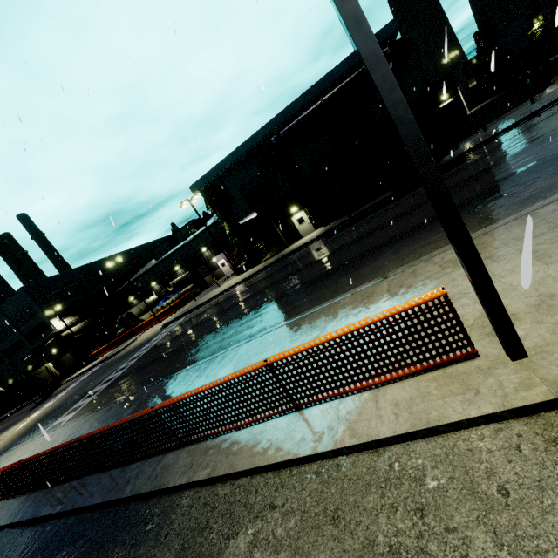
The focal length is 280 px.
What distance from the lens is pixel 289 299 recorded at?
12562 millimetres

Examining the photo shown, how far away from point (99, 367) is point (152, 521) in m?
34.5

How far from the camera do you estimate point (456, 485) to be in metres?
2.79

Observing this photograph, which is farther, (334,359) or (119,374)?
(119,374)

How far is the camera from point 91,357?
43375 mm

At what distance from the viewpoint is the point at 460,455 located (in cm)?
301

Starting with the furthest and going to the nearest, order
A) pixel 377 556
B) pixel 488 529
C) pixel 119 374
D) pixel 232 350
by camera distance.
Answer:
pixel 119 374 > pixel 232 350 > pixel 377 556 > pixel 488 529

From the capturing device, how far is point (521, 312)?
160 inches

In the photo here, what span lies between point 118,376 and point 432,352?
2228 centimetres

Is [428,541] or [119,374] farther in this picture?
[119,374]

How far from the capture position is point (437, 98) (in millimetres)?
33156

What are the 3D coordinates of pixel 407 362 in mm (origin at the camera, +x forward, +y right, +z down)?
(4480, 2065, 1337)

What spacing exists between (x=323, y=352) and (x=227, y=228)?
27132 mm

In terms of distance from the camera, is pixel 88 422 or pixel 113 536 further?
pixel 88 422

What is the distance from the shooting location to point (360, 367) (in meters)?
4.36

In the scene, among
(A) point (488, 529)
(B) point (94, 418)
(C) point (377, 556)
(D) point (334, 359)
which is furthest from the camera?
(B) point (94, 418)

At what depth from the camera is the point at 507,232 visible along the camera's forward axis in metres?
6.30

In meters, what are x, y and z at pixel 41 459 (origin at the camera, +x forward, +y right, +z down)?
(8.01, -6.82, 5.19)

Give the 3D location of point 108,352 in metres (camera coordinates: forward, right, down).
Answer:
(43.78, -26.75, 11.56)

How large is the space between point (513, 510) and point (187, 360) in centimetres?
1285

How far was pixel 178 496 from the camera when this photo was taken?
4996 mm

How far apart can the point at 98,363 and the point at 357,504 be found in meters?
42.2

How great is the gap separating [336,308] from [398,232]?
6204mm
